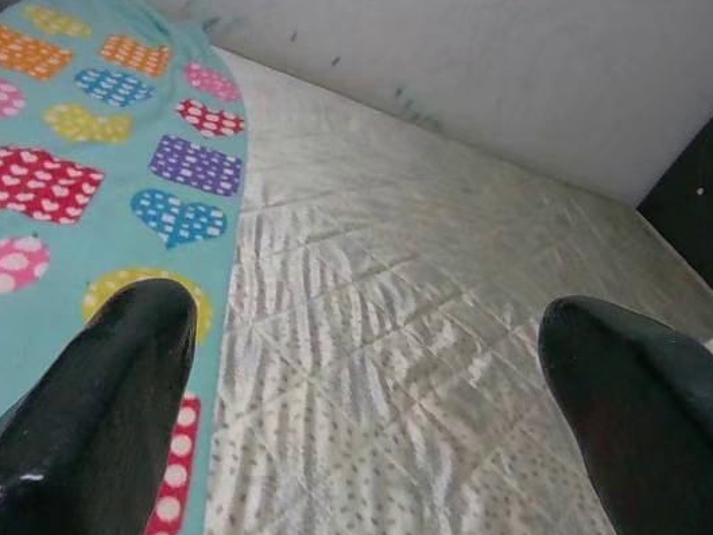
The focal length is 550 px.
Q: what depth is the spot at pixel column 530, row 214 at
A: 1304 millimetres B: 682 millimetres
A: A: 1304 millimetres
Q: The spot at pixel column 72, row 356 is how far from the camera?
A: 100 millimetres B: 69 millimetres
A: B: 69 millimetres
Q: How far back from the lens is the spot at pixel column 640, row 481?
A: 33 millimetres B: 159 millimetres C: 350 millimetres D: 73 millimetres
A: D: 73 millimetres
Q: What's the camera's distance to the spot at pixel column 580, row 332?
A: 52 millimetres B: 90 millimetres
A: B: 90 millimetres
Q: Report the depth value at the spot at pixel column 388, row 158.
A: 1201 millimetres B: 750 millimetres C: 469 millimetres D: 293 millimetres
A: A: 1201 millimetres
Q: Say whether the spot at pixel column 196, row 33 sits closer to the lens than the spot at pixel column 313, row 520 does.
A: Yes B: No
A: B: No
